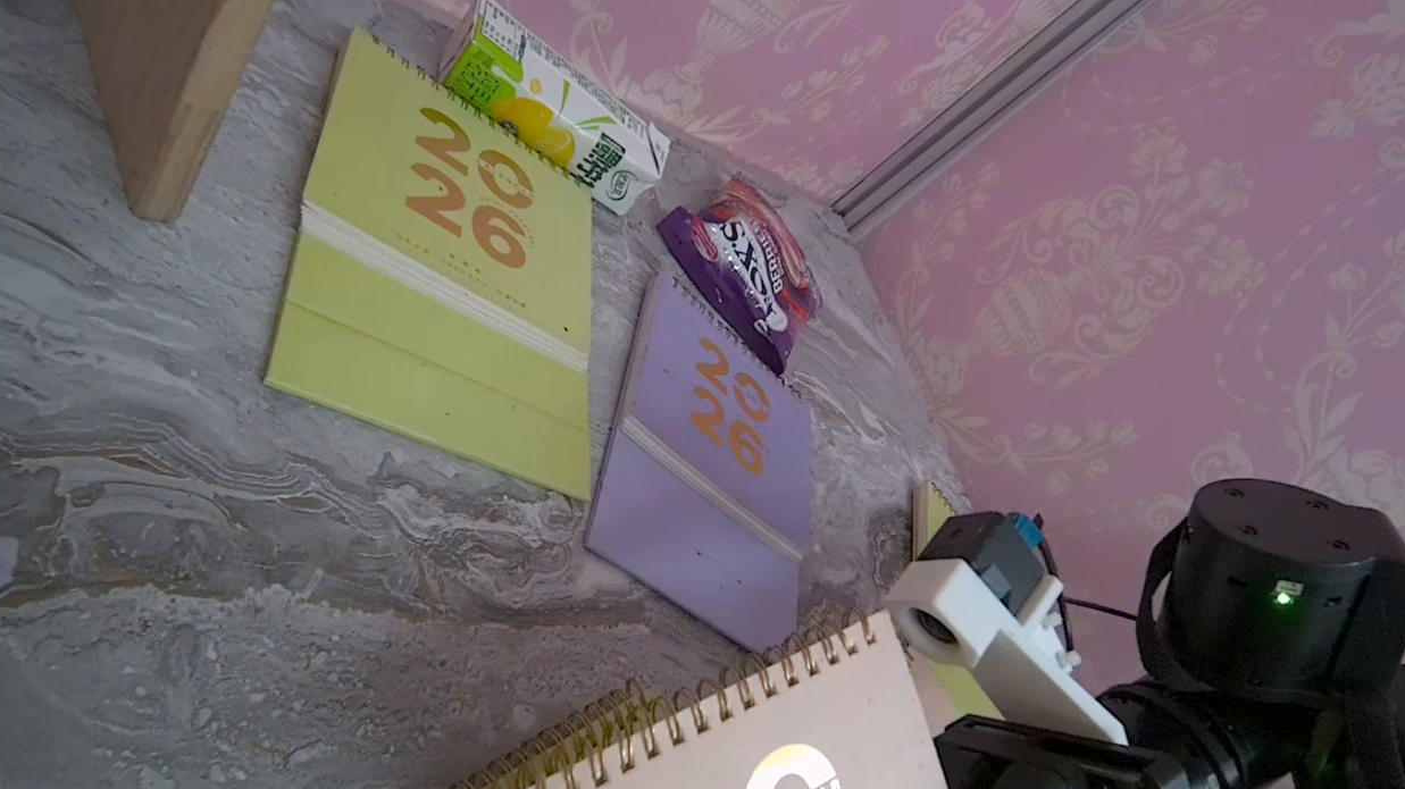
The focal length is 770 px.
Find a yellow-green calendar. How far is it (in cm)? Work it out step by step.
Location: (434, 320)
Opposite edges: (302, 219), (589, 297)
Apparent size = √((589 − 302)² + (297 − 219)²) = 297 px
Physical size ≈ 14.6 cm
Depth = focal length × physical size ÷ apparent size = 770 × 14.6 ÷ 297 = 37.9 cm
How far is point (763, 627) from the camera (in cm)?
44.1
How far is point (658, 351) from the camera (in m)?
0.46
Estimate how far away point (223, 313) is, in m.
0.29
